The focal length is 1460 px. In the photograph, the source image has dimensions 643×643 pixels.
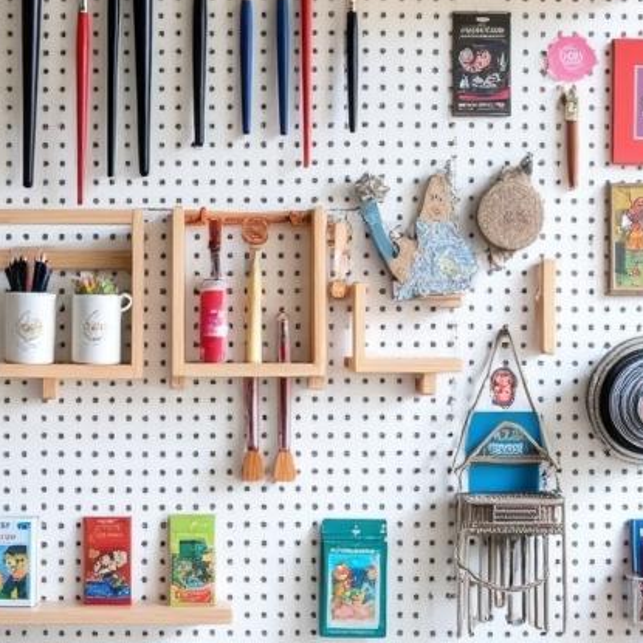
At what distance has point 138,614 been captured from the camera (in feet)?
6.73

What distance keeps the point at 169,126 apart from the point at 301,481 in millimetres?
556

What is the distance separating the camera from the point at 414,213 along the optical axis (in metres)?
2.19

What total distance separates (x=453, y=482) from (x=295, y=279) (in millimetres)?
378

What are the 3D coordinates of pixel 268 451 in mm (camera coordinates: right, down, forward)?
(-78, 191, 2153)

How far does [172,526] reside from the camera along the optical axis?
213cm

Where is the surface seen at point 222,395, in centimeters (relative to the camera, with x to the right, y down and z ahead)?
(-15, 11, 215)

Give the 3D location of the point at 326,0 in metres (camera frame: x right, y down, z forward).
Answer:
(0.01, -0.47, 2.17)

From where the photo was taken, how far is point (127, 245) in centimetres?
212

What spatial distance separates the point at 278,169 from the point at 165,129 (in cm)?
18

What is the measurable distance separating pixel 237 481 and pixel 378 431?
0.22 m

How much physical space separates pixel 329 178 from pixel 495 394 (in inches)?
15.7

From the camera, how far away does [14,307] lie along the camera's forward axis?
203cm

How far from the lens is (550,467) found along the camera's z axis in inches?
86.2

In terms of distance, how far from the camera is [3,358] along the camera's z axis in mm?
2088

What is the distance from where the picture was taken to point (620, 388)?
85.3 inches

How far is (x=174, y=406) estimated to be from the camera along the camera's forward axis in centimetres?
213

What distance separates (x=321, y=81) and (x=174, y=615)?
0.80 meters
